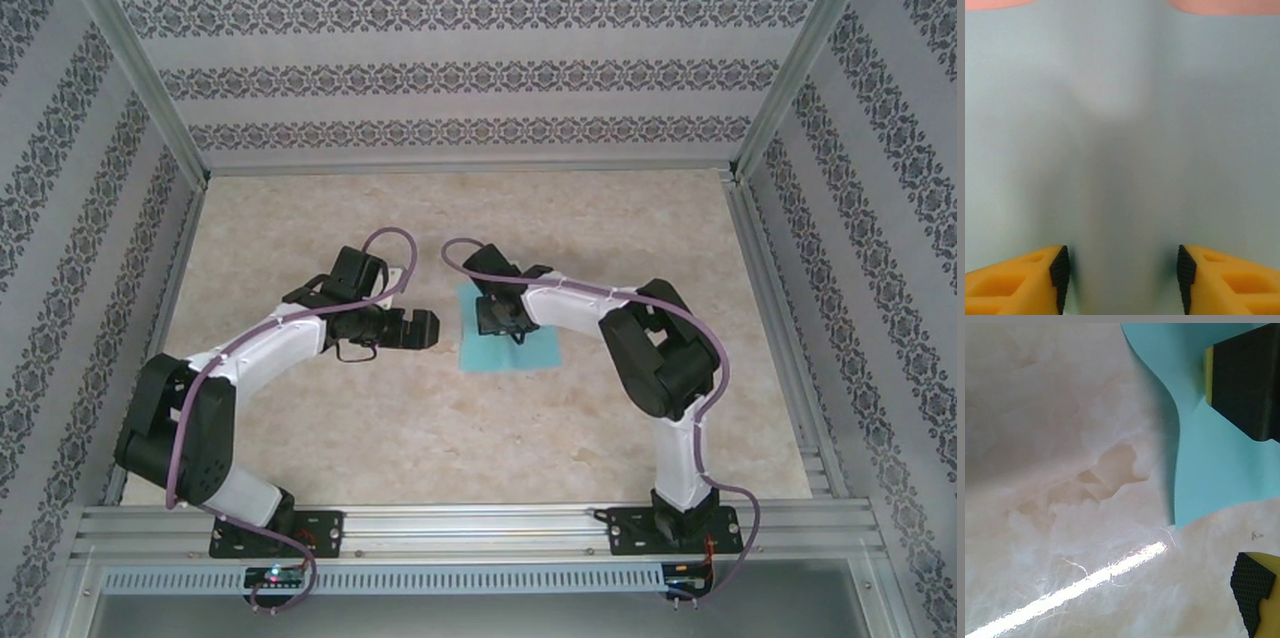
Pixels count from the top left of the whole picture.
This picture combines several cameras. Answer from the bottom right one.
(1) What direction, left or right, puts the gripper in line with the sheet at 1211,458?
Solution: right
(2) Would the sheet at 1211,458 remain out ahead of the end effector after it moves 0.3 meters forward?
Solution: nope
